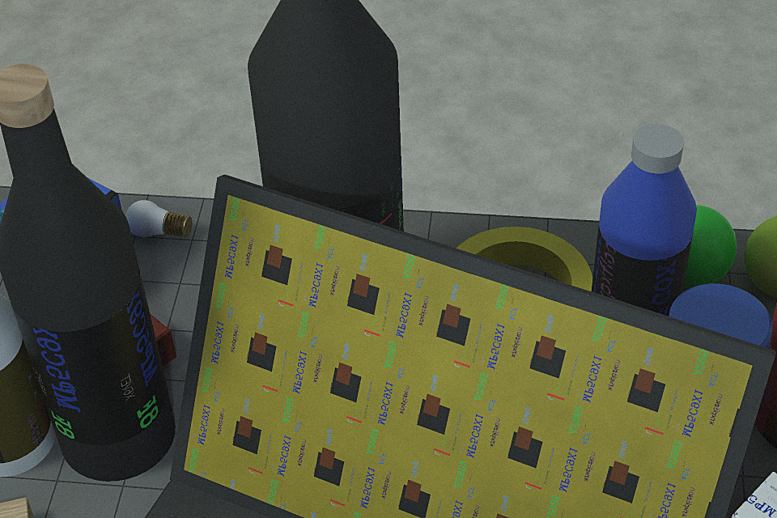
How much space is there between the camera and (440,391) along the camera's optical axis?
2.673 feet

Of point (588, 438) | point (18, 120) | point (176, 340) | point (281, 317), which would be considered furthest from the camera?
point (176, 340)

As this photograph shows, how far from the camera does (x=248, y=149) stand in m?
2.430

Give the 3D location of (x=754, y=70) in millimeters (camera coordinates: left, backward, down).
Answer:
(-648, -2531, -334)

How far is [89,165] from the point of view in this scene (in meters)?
2.415

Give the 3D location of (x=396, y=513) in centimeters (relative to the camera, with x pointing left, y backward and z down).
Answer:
(-0.5, -84.6, 15.1)

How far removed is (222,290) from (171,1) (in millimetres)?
1956

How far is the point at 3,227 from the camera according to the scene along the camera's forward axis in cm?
78.6

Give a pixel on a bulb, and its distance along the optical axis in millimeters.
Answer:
[156, 220], 1048 millimeters

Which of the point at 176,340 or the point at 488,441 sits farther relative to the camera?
the point at 176,340

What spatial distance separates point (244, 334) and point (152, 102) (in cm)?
172.6

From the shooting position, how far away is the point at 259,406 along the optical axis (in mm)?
865

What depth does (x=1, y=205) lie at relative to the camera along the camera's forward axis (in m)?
0.974

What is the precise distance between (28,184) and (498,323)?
0.866 feet

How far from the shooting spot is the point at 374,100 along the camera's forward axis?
2.676 feet

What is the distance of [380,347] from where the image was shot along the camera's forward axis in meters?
0.823

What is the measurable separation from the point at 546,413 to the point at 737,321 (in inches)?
4.66

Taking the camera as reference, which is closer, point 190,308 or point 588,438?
point 588,438
